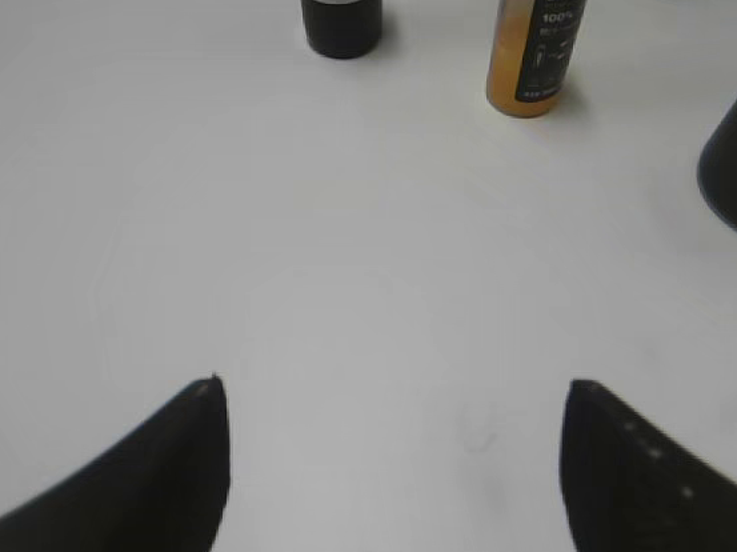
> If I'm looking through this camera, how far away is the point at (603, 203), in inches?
14.3 inches.
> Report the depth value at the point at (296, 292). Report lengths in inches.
13.6 inches.
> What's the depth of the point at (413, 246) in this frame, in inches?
14.0 inches.
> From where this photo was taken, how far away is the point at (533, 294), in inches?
13.2 inches.
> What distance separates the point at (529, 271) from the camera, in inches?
13.5 inches.
